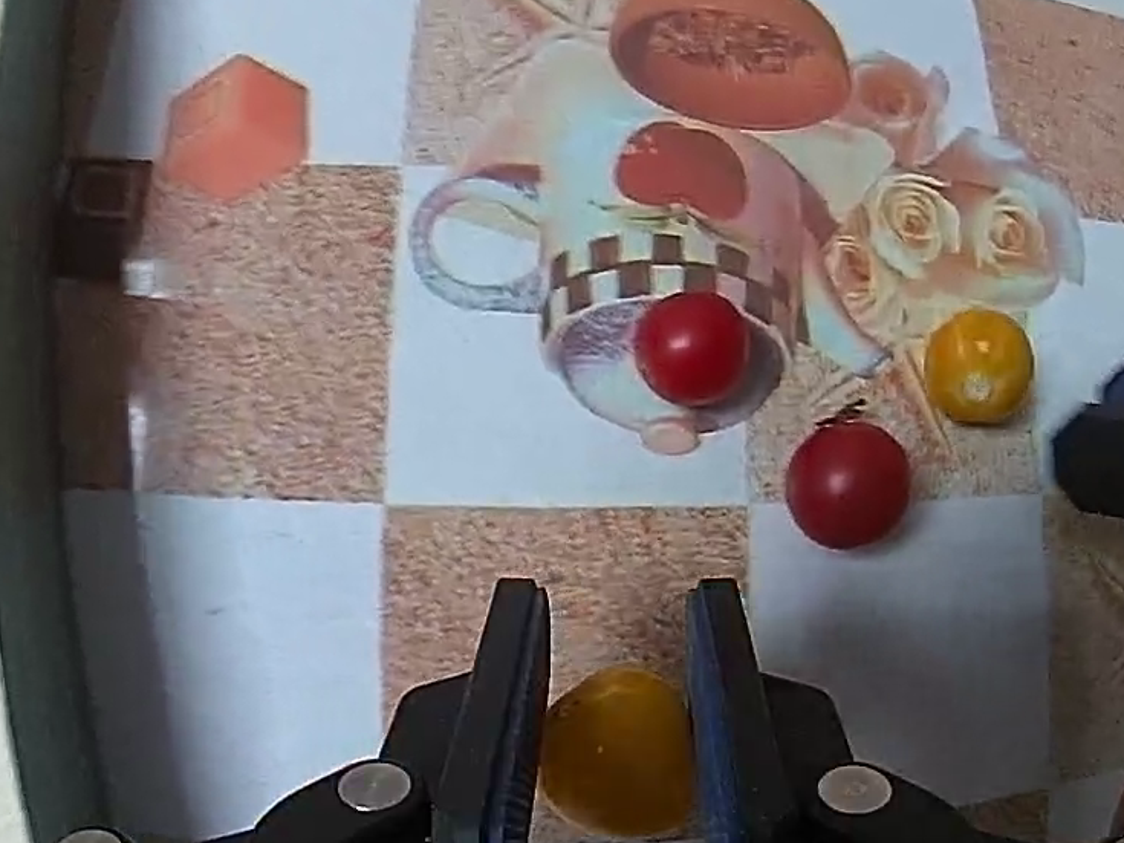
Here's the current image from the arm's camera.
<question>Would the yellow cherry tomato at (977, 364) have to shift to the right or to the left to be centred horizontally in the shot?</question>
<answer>left</answer>
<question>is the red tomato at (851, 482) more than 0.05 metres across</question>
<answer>nope</answer>
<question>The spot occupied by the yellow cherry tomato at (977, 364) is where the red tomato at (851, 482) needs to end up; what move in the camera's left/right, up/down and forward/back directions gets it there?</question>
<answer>0.030 metres to the right; 0.020 metres up; 0.016 metres forward</answer>
